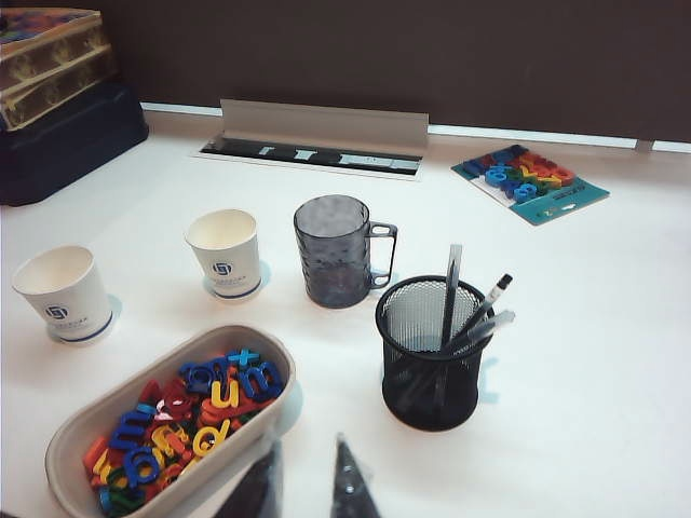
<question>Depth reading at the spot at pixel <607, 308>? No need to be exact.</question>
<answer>50 centimeters.</answer>
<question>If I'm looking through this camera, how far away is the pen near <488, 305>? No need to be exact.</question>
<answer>37 centimeters.</answer>
